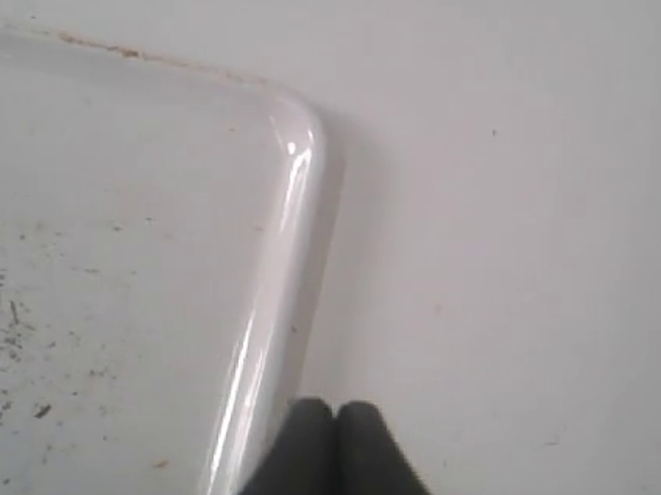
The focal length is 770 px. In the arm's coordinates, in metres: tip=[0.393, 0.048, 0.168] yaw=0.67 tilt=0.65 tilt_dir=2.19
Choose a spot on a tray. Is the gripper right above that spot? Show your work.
Tray: at (281, 276)
Where the gripper would land: (306, 479)
Error right in the image ~ -0.011 m
Error up in the image ~ 0.074 m
Image right, in the arm's axes = (cos(yaw), sin(yaw)) = (cos(0.67), sin(0.67)) = (0.784, 0.621)
Image up, in the arm's axes = (-sin(yaw), cos(yaw)) = (-0.621, 0.784)
Move = error right * image right + error up * image up = -0.011 * (0.784, 0.621) + 0.074 * (-0.621, 0.784) = (-0.055, 0.051) m
Target = tip + move = (0.393, 0.048) + (-0.055, 0.051) = (0.338, 0.099) m
Length of the move = sqrt((-0.055)**2 + 0.051**2) = 0.075 m
Lined up (within 0.02 m)? 0.075 >= 0.02, so no
